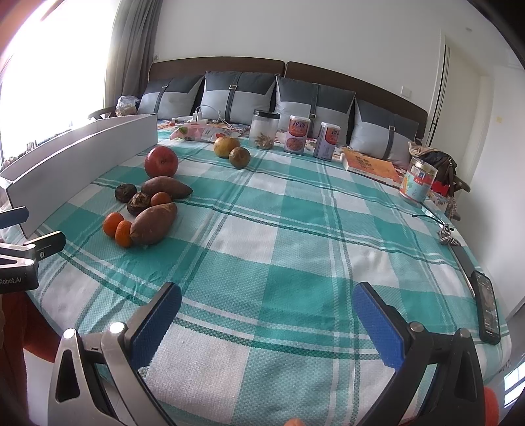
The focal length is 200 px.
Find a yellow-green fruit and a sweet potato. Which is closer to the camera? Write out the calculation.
Yellow-green fruit: pixel (223, 145), depth ≈ 46.0 cm
Sweet potato: pixel (150, 226), depth ≈ 20.4 cm
Comparison: 20.4 < 46.0
Answer: sweet potato
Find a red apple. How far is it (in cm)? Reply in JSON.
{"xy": [161, 162], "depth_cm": 32.6}
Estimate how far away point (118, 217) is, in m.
0.210
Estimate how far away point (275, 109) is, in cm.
126.9
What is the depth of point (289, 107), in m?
1.213
